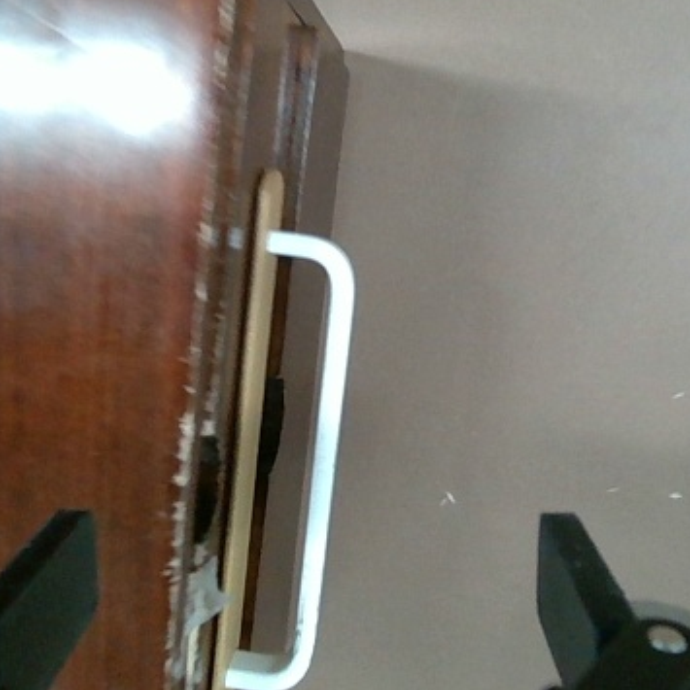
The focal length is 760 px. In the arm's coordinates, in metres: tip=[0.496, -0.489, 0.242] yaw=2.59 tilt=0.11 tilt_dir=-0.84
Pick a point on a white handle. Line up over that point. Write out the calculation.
White handle: pixel (251, 671)
Spot straight below the gripper: (393, 353)
Gap right in the image ~ -0.046 m
Gap up in the image ~ -0.097 m
Image right, in the arm's axes = (cos(yaw), sin(yaw)) = (cos(2.59), sin(2.59)) = (-0.852, 0.524)
Image up, in the arm's axes = (-sin(yaw), cos(yaw)) = (-0.524, -0.852)
Move = gap right * image right + gap up * image up = -0.046 * (-0.852, 0.524) + (-0.097) * (-0.524, -0.852) = (0.090, 0.059) m
New position = tip + move = (0.496, -0.489) + (0.090, 0.059) = (0.586, -0.430) m
Distance to move = sqrt(0.090**2 + 0.059**2) = 0.108 m
Already lined up (within 0.02 m)? 0.108 >= 0.02, so no
